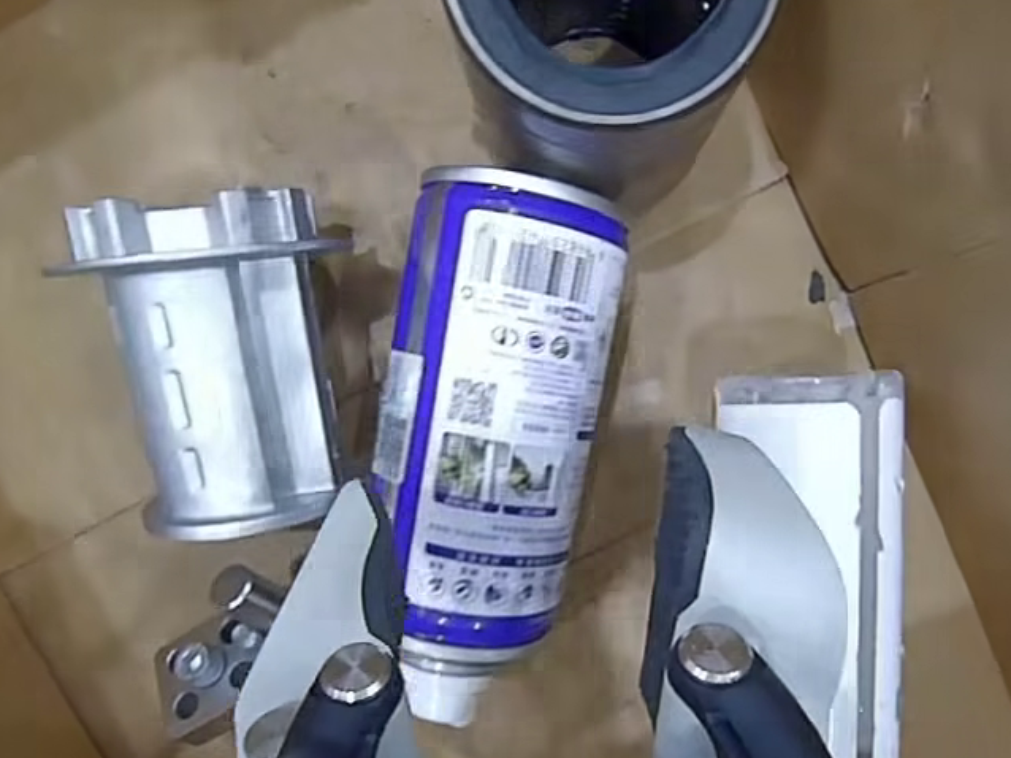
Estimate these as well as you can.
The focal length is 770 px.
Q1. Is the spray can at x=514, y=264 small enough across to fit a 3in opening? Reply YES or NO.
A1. YES

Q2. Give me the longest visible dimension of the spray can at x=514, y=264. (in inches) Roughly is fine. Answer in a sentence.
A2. I'd put the spray can at x=514, y=264 at 4in.

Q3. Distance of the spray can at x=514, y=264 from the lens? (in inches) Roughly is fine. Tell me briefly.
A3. 5in from the camera.

